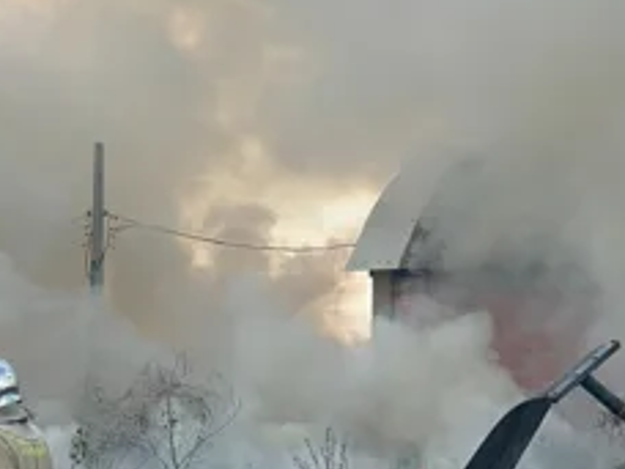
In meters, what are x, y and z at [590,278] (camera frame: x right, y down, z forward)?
(2.97, 0.47, 13.87)

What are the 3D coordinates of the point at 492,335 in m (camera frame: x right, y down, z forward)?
(1.92, 1.08, 13.87)

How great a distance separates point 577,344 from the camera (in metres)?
13.6

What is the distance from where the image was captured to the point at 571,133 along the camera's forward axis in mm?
13984

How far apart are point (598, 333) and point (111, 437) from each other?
5.13 m

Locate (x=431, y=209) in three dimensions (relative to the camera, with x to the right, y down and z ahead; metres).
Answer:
(1.29, -0.26, 14.11)

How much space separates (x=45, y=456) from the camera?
6.11m

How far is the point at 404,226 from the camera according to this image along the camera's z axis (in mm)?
14011

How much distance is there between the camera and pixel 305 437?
13114 mm

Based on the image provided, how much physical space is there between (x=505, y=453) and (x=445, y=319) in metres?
10.8

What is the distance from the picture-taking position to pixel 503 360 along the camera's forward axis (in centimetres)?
1388

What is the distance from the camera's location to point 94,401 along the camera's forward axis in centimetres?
1271

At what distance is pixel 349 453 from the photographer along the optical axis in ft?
44.4

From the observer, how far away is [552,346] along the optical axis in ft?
45.3
